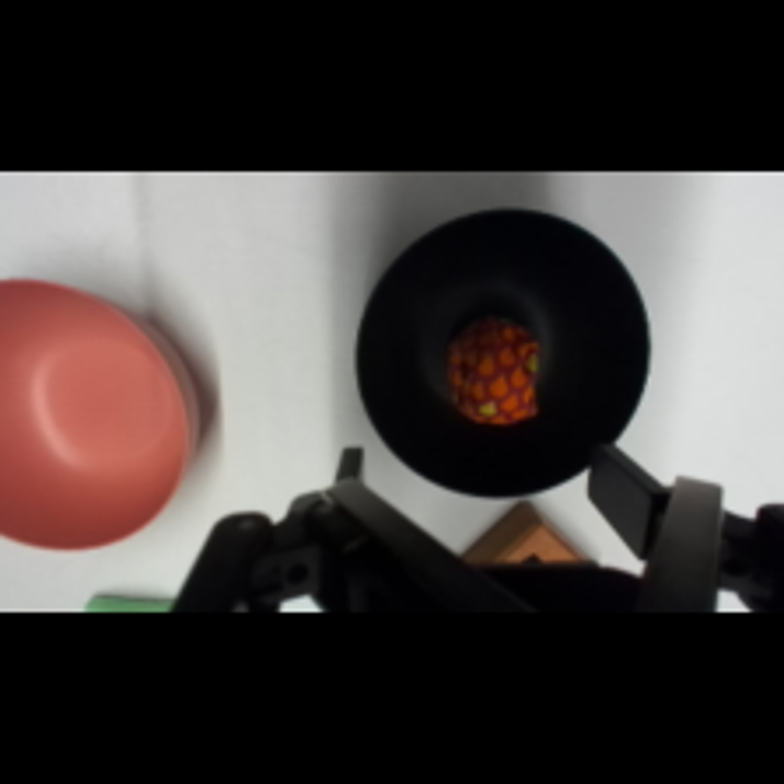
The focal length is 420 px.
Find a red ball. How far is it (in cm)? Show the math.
Pixel: (495, 369)
Endpoints: (493, 316), (493, 425)
Span in pixels = 425 - 316 = 109 px
Actual span ≈ 7.5 cm
Depth = focal length · actual span / span in pixels = 420 · 7.5 / 109 = 28.9 cm
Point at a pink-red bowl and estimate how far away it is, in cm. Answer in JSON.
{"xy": [78, 428], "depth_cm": 32.3}
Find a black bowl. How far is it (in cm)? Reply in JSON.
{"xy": [407, 306], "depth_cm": 29.6}
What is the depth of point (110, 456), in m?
0.327
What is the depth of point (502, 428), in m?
0.322
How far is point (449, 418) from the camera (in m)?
0.320
